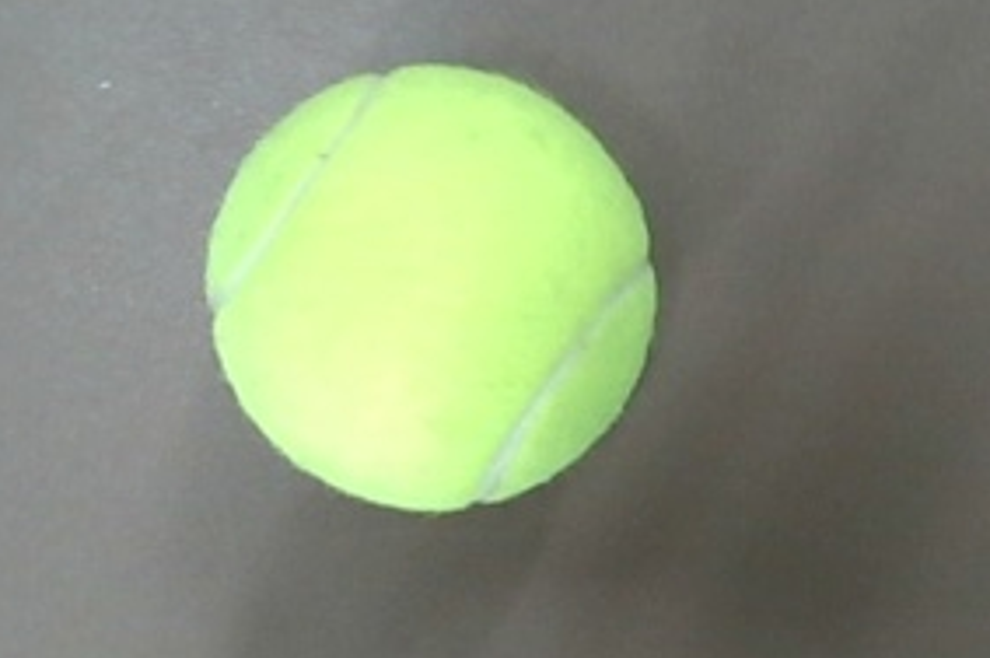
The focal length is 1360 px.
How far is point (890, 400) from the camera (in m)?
0.237
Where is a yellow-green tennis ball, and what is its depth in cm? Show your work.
Position in the image: (432, 250)
Endpoints: (398, 72), (464, 505)
Size in the image = √((464 − 398)² + (505 − 72)²) = 438 px
Actual size ≈ 6.3 cm
Depth = focal length × actual size / size in the image = 1360 × 6.3 / 438 = 19.6 cm
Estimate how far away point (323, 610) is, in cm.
24.0
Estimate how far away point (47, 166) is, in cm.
22.9
